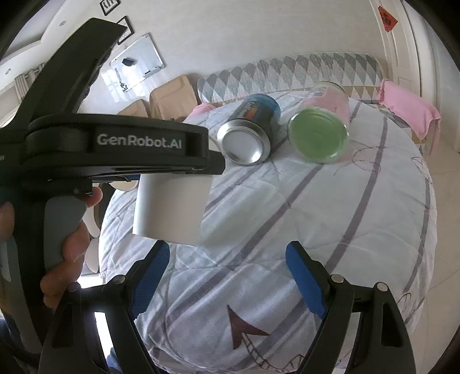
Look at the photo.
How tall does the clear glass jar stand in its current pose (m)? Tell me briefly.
It stands 0.062 m high.
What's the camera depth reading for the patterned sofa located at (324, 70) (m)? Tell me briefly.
That's 0.886 m.
